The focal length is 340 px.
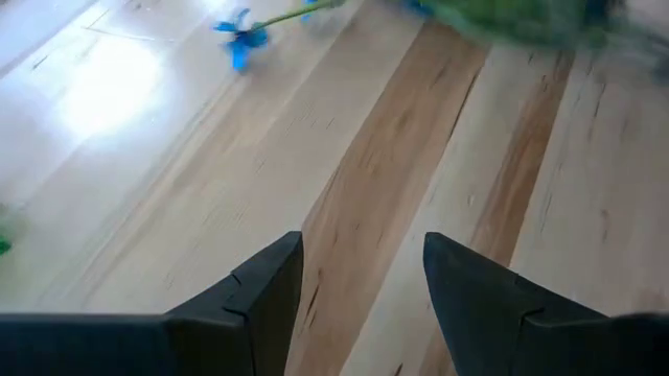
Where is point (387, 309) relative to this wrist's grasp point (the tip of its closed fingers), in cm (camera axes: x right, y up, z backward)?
(1.1, -3.0, -2.9)

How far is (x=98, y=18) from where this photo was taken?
23.6 cm

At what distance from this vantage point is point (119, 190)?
0.172m

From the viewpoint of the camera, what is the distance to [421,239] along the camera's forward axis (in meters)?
0.151

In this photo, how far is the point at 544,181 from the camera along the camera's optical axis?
6.27 inches

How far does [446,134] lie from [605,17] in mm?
125

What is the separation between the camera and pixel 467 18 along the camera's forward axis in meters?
0.205

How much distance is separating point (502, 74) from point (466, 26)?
1.61 inches

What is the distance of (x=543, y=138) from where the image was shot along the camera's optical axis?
17.0cm

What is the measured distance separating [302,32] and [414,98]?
3.41 inches

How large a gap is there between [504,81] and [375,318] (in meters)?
0.145

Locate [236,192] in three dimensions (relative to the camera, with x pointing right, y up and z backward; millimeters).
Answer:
(-49, -1, -167)

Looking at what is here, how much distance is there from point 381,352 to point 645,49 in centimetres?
22.2

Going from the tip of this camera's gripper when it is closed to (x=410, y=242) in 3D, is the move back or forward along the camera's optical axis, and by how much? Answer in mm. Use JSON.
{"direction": "forward", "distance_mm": 41}

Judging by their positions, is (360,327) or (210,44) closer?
(360,327)

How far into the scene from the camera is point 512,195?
15.7 centimetres

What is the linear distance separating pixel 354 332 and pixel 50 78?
9.43 inches

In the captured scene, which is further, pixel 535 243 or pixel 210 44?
pixel 210 44

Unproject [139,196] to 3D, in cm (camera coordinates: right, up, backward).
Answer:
(-10.0, -0.3, -17.0)

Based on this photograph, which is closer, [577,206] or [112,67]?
[577,206]

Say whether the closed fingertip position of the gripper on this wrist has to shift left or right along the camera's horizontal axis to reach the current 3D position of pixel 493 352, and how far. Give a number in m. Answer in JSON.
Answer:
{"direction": "right", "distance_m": 0.022}

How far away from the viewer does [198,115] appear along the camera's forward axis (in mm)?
191

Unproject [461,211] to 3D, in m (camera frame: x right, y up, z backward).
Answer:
(0.057, -0.009, -0.155)

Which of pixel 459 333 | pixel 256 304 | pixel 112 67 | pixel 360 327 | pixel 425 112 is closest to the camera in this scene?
pixel 256 304

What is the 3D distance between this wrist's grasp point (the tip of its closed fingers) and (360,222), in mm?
47

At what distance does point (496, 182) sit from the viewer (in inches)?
6.33

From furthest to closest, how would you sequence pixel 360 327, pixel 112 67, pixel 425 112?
1. pixel 112 67
2. pixel 425 112
3. pixel 360 327
